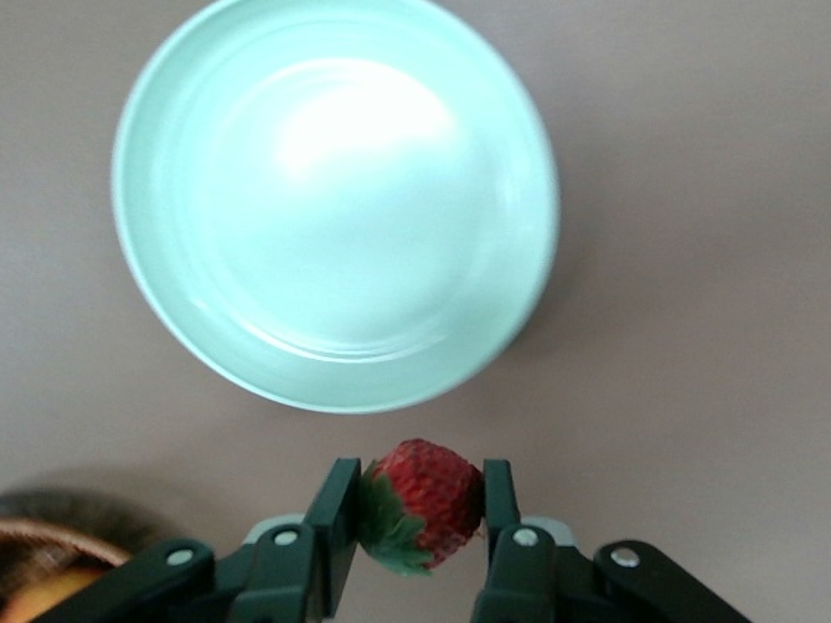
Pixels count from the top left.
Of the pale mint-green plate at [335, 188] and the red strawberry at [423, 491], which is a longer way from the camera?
the pale mint-green plate
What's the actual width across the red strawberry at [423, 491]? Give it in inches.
around 1.2 inches
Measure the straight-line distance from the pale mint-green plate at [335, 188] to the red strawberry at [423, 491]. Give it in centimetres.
around 17.5 centimetres
